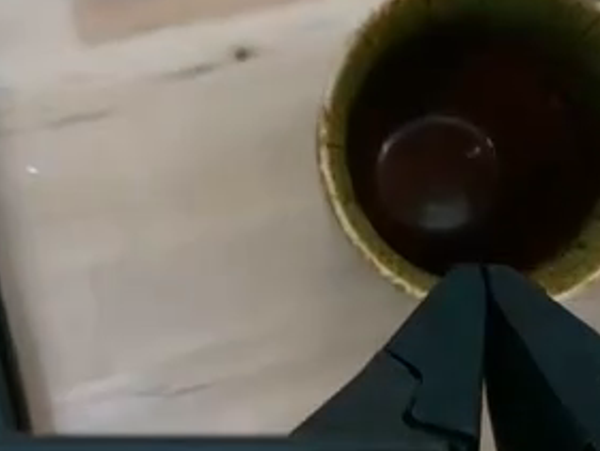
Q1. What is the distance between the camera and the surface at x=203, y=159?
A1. It's 0.300 m away.

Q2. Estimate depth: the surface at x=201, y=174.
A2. That's 0.300 m.

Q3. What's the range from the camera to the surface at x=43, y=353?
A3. 0.301 m from the camera.

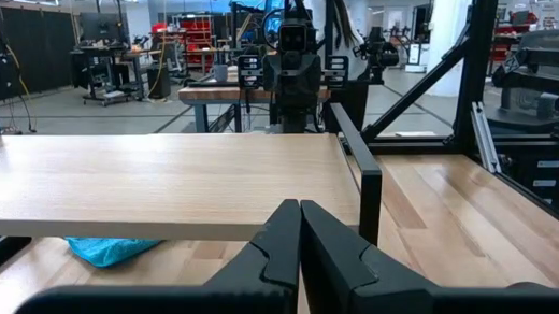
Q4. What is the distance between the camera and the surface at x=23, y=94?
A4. It's 3.931 m away.

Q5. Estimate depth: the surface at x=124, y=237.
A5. That's 0.201 m.

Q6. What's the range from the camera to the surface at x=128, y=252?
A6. 0.406 m from the camera.

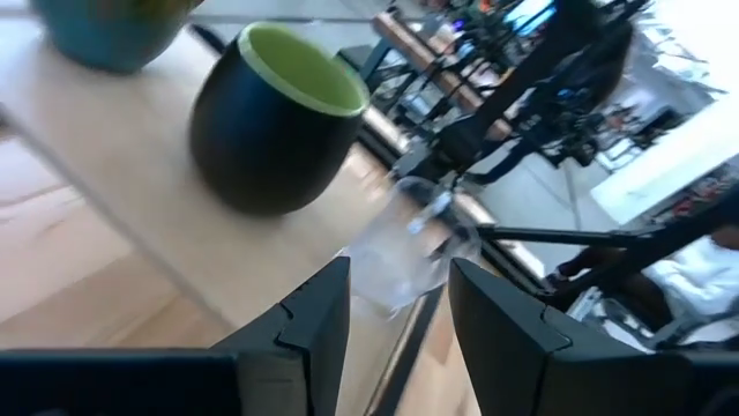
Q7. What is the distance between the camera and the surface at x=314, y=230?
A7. It's 0.301 m away.

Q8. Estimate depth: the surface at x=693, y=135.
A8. That's 4.182 m.

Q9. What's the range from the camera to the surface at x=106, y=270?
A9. 0.333 m from the camera.

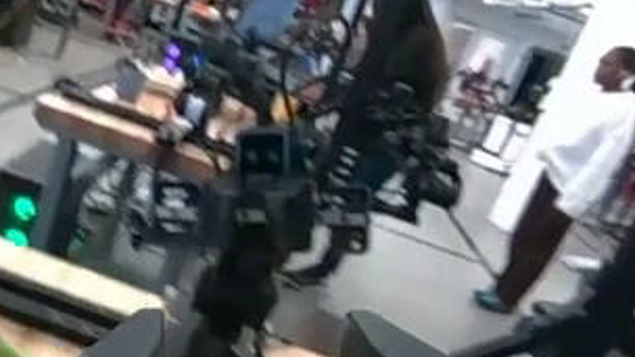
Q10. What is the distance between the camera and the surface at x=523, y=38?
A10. It's 5.551 m away.

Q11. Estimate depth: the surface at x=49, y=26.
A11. That's 6.278 m.

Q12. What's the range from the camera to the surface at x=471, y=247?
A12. 5.403 m from the camera.

